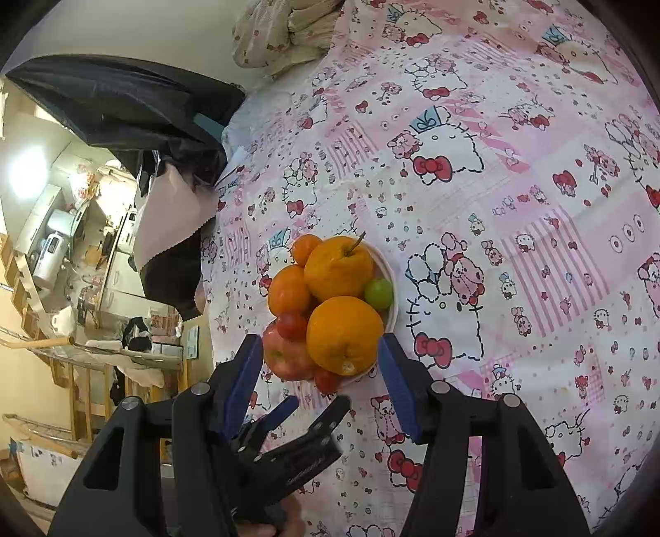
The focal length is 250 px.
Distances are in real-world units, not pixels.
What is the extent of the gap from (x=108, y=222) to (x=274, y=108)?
2970mm

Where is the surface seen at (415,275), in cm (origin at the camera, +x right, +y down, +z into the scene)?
(10.9, 0.1, 27.6)

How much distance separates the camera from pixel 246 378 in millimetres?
89

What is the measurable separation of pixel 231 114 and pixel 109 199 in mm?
2437

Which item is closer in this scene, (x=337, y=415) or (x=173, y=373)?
(x=337, y=415)

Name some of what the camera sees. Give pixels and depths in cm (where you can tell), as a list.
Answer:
- folded patterned fabric [285,28]
- small white bowl [388,274]: 28.1 cm

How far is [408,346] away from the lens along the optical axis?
0.253 meters

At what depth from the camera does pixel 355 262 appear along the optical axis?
0.254 metres

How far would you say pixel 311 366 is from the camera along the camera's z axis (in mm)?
276

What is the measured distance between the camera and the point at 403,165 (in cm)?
30.6

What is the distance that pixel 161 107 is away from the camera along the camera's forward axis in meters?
0.607

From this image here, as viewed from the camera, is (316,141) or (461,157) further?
(316,141)

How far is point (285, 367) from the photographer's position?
284mm

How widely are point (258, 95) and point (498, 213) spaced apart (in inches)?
47.12

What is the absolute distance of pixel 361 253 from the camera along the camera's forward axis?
0.863 ft

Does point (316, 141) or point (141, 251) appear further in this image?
point (141, 251)

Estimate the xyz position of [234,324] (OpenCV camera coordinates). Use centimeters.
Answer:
(-17.3, 10.2, 49.0)

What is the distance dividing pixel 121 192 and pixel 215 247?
9.718ft
